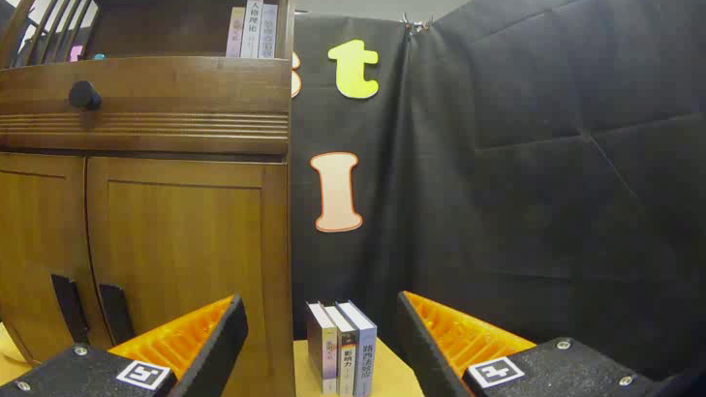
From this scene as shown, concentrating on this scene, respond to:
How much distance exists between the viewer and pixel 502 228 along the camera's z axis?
684 millimetres

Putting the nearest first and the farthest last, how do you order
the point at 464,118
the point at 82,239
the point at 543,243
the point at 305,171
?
the point at 82,239
the point at 543,243
the point at 464,118
the point at 305,171

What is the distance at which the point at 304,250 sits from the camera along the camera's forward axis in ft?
4.05

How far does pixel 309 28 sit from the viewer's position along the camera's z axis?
46.11 inches

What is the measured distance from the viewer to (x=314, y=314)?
0.67 m

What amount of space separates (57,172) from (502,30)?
1063 mm

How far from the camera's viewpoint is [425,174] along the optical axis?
933 millimetres

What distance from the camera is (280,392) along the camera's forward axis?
1.422ft

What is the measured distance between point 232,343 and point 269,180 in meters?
0.28

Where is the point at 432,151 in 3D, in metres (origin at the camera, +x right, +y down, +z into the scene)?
(0.248, -0.159, 0.927)

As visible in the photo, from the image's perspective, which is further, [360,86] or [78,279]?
[360,86]

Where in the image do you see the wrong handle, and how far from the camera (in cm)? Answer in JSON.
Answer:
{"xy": [117, 313], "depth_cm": 31.5}

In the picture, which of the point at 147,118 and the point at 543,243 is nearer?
the point at 147,118

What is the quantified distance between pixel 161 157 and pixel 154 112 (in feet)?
0.23

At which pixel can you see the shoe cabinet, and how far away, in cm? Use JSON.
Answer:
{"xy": [136, 190], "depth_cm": 32.8}

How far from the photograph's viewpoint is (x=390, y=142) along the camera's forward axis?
3.930 feet

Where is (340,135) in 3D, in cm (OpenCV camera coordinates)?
(-5.0, -29.6, 125.4)

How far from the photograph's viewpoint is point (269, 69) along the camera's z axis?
378 mm

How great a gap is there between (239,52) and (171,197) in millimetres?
423
